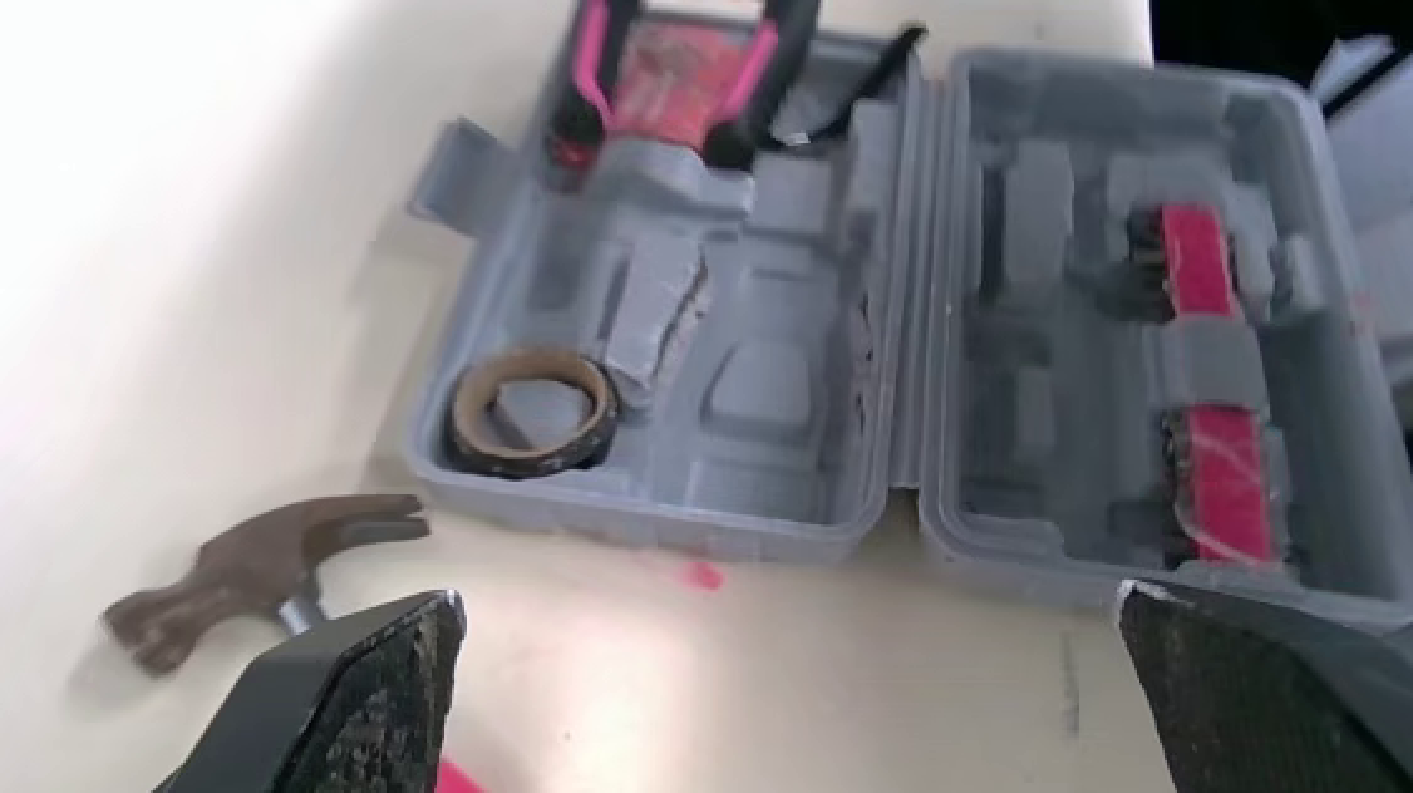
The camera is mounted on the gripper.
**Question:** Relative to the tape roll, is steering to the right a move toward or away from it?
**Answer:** away from

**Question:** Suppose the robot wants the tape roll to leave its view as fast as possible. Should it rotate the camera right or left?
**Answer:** right

